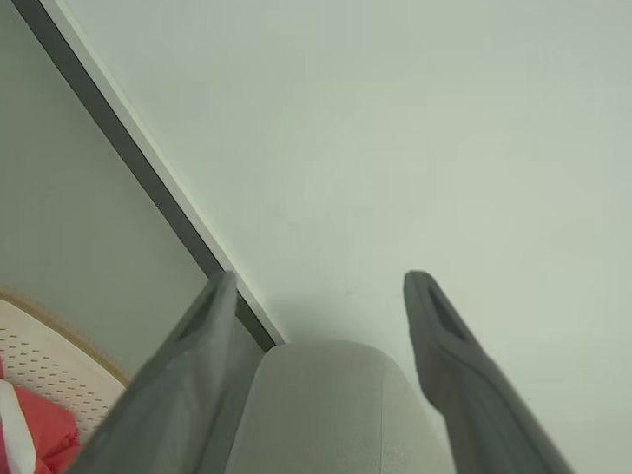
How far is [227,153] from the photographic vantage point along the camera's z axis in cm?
61.7

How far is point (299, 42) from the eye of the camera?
1.724 feet

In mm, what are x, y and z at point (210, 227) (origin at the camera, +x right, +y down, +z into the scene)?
(-165, -15, 666)

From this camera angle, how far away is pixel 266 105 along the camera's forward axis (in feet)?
1.900

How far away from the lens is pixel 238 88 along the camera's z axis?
575 millimetres

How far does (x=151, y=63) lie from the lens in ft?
1.869

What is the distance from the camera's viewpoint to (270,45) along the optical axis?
1.772ft

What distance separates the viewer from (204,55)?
0.559 metres

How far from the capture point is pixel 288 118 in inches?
22.43

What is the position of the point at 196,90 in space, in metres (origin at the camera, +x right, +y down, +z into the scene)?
(-0.160, -0.198, 0.582)

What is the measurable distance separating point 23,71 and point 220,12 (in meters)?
0.283

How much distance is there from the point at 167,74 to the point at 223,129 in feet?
0.328

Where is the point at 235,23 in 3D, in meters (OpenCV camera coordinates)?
(-0.098, -0.263, 0.535)

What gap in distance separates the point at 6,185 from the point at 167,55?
25.4 centimetres

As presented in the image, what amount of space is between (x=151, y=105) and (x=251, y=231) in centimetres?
22.8

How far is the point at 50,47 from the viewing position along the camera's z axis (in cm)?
57.0
